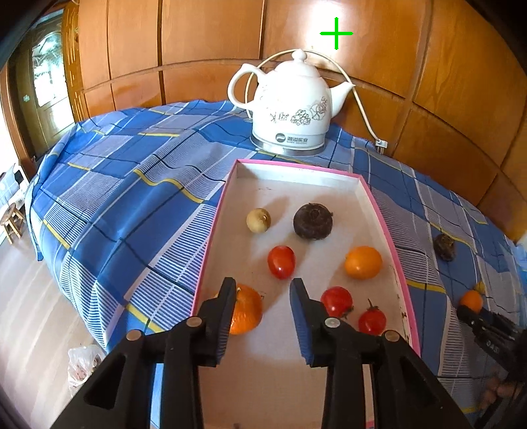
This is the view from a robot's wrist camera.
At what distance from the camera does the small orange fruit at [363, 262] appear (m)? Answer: Approx. 0.17 metres.
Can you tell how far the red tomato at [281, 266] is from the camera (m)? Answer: Approx. 0.17 metres.
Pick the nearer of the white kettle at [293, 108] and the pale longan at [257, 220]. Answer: The pale longan.
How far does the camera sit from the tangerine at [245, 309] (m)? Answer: Approx. 0.13 metres.
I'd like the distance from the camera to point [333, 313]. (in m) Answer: Approx. 0.14 metres.
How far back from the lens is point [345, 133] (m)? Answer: Approx. 0.48 metres.
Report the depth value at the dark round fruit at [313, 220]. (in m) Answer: Approx. 0.21 metres.
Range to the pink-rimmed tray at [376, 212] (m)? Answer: Approx. 0.23 metres.
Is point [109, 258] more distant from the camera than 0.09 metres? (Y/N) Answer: Y.
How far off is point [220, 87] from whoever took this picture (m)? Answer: Approx. 0.52 metres.
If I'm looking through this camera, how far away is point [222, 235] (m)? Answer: Approx. 0.21 metres.
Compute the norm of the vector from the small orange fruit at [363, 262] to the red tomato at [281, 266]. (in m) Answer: Approx. 0.08 metres.
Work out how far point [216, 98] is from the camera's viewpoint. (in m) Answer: Approx. 0.55 metres.
